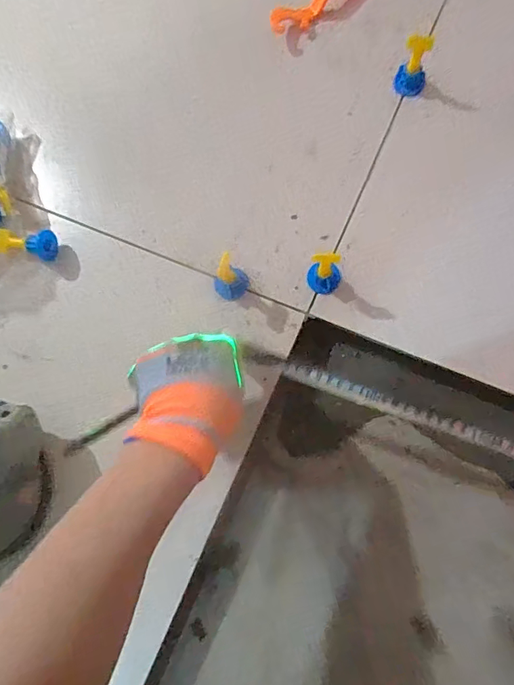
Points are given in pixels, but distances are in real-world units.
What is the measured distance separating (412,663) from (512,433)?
227 mm

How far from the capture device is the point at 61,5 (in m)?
0.578

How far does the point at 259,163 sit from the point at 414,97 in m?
0.179

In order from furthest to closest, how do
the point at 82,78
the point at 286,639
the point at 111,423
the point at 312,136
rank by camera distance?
the point at 82,78 → the point at 312,136 → the point at 286,639 → the point at 111,423

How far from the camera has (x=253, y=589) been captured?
0.442 meters

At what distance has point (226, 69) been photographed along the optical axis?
527 millimetres

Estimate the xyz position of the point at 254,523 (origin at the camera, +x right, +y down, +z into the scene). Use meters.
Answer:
(-0.002, 0.179, 0.451)

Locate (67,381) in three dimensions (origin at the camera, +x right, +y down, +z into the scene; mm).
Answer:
(-193, 40, 469)

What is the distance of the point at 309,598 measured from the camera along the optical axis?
1.422 feet

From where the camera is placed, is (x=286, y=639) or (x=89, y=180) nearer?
(x=286, y=639)

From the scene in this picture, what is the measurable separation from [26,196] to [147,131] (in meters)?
0.151

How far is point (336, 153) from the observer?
1.616 feet

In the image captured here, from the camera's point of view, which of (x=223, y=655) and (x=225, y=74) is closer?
(x=223, y=655)

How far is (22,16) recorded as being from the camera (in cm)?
57.8

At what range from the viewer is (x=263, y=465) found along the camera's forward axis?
0.453 meters

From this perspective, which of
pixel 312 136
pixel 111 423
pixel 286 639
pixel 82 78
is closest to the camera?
pixel 111 423

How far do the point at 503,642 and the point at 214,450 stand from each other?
1.080 ft

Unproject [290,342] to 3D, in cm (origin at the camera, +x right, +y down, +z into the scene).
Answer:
(3.3, 0.0, 45.9)

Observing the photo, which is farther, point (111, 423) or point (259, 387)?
point (259, 387)

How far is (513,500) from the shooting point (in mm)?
432

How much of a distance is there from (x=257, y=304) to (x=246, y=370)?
6.9cm

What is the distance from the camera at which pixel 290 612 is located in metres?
0.434

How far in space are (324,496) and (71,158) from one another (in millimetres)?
456
